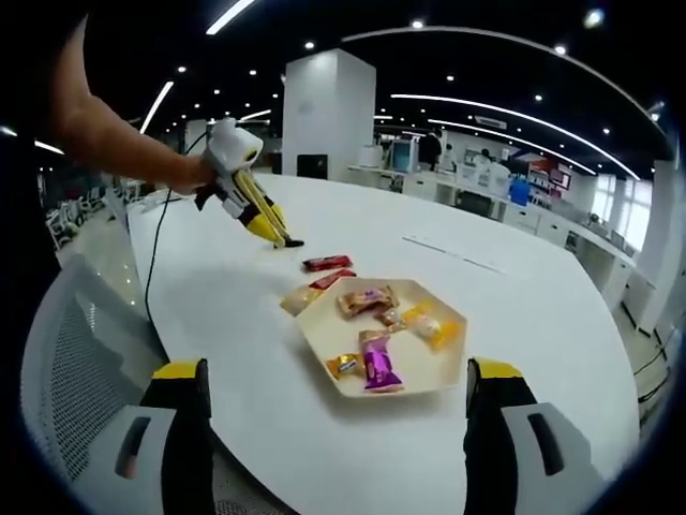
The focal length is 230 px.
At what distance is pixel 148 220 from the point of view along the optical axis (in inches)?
26.99

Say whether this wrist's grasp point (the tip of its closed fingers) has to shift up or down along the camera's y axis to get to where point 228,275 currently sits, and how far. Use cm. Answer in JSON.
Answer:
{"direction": "up", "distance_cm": 3.1}

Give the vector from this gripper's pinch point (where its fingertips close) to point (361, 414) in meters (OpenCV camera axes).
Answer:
(0.009, 0.094, 0.057)

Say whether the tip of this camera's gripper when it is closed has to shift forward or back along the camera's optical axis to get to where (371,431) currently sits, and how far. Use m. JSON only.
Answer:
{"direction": "forward", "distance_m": 0.039}

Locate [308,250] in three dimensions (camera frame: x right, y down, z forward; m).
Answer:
(-0.072, -0.026, 0.502)

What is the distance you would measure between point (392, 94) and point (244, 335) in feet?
18.34

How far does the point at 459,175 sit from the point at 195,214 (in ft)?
7.71

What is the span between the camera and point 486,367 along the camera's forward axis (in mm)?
83

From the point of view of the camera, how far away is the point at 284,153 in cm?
304.7

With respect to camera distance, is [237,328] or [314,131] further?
[314,131]

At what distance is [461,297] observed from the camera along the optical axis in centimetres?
36.5

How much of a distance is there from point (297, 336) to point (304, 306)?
0.04 m

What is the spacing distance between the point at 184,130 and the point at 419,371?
6.58 metres

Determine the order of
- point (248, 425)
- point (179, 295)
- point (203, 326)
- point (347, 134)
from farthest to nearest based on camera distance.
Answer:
point (347, 134) → point (179, 295) → point (203, 326) → point (248, 425)

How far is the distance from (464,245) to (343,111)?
2713 millimetres

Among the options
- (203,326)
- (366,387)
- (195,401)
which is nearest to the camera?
(195,401)

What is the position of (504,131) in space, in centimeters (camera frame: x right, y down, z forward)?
(427.2, -340.9, 400.7)

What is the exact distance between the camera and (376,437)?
161 millimetres

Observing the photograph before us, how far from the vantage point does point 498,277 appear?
43.6 centimetres

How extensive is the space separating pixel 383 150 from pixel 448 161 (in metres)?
3.88

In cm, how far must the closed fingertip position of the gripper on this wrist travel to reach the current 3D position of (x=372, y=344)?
12.6

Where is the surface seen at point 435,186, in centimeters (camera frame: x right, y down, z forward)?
(103.1, -82.3, 220.9)

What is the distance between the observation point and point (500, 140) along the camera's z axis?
4.32 metres

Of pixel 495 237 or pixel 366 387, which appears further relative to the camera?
pixel 495 237

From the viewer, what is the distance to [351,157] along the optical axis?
2.94m

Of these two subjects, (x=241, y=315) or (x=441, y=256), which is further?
(x=441, y=256)

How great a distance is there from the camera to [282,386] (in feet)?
0.68
